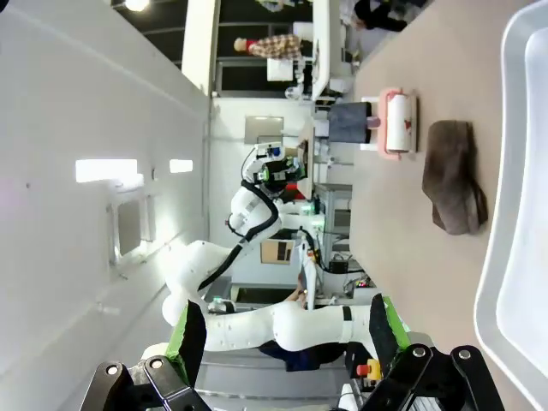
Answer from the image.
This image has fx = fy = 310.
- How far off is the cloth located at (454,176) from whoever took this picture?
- About 0.354 meters from the camera.
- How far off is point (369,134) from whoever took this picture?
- About 0.587 meters from the camera.
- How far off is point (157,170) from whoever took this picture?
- About 3.824 meters from the camera.
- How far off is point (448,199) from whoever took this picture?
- About 0.358 meters from the camera.
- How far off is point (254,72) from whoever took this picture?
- About 5.853 meters from the camera.
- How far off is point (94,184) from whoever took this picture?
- About 2.395 meters from the camera.
